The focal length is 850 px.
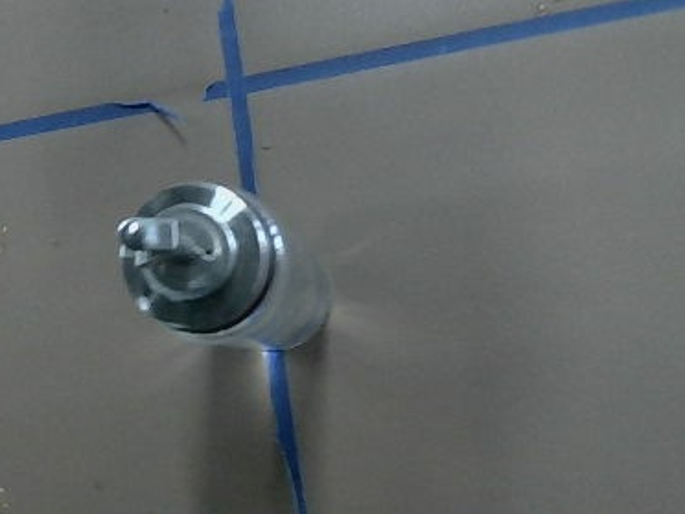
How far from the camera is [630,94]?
45.2 cm

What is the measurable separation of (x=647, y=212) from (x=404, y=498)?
7.37 inches

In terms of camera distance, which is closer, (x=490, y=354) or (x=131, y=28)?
(x=490, y=354)

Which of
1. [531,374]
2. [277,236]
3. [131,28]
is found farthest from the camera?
[131,28]

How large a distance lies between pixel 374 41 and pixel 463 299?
0.15 meters

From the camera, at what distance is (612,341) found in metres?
0.44

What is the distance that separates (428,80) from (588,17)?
3.46 inches

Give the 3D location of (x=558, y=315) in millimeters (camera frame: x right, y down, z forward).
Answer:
(107, 29, 441)

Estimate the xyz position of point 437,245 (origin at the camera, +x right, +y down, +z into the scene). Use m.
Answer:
(0.049, -0.006, 0.449)

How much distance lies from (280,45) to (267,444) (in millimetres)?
216

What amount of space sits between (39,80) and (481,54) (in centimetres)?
24.8

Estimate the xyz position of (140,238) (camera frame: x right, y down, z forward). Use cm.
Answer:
(-6.5, -0.6, 27.0)

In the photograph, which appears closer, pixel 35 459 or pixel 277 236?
pixel 277 236

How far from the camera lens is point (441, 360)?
1.448 ft

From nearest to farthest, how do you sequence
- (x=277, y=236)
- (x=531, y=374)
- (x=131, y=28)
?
(x=277, y=236) < (x=531, y=374) < (x=131, y=28)

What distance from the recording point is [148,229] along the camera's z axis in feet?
0.88

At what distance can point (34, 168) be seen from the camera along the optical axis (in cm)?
46.7

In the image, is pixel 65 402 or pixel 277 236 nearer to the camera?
pixel 277 236

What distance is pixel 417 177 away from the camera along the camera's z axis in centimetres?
45.4

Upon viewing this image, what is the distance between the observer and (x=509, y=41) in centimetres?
45.9

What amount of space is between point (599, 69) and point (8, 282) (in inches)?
13.28

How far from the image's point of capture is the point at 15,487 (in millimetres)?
446

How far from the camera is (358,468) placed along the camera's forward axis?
437 mm
